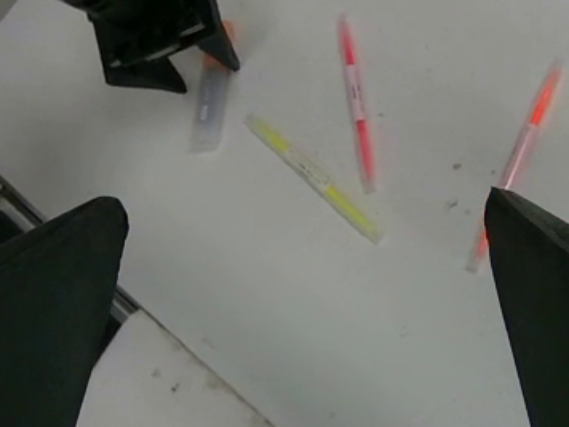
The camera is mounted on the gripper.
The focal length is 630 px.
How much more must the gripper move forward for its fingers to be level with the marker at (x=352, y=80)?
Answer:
25.3 cm or so.
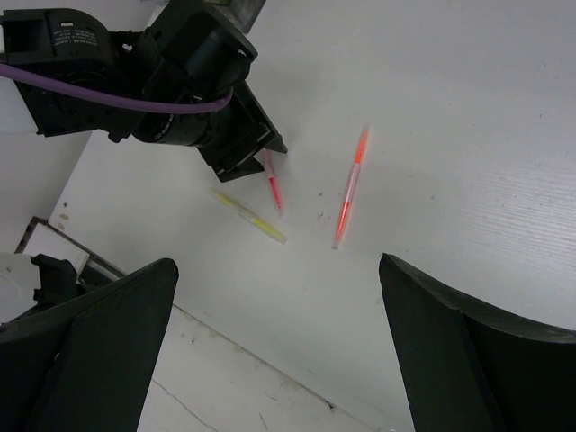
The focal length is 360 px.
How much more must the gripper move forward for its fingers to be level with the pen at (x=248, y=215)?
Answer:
22.6 cm or so.
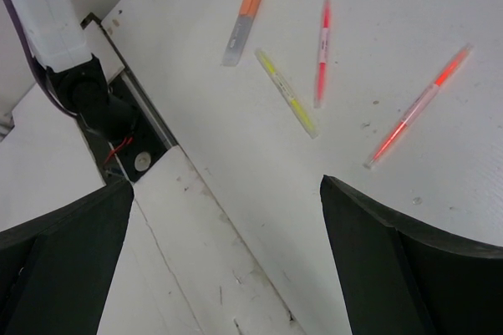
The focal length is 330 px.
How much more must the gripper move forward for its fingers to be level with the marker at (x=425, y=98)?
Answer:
15.7 cm or so.
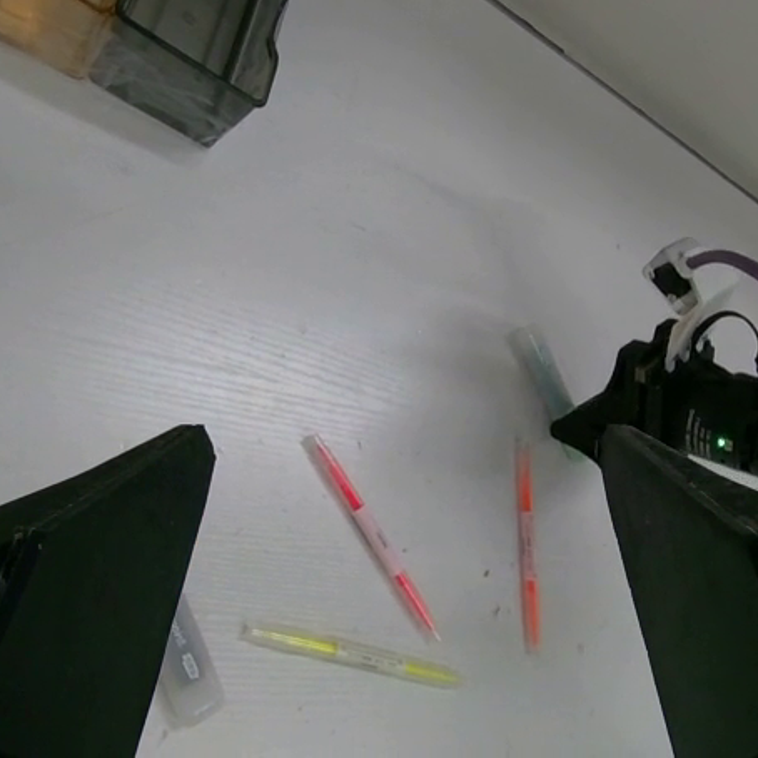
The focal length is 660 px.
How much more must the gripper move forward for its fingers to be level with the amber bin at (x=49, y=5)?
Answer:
24.7 cm or so.
